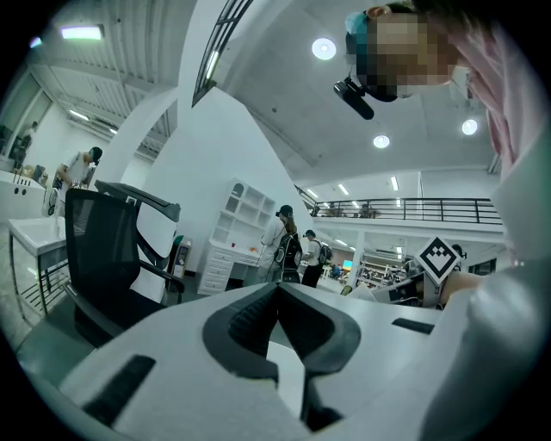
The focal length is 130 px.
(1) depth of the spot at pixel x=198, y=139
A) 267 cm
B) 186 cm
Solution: B)
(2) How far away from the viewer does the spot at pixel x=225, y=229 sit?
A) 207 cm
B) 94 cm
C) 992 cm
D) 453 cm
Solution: A)
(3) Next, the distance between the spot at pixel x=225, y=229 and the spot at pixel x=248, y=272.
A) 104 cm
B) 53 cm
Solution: A)
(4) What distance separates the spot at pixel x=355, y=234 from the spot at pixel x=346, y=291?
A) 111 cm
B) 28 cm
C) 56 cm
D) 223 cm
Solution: D)
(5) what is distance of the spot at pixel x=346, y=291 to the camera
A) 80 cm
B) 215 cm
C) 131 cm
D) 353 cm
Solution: D)
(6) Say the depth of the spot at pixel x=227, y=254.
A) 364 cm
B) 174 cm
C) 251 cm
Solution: B)
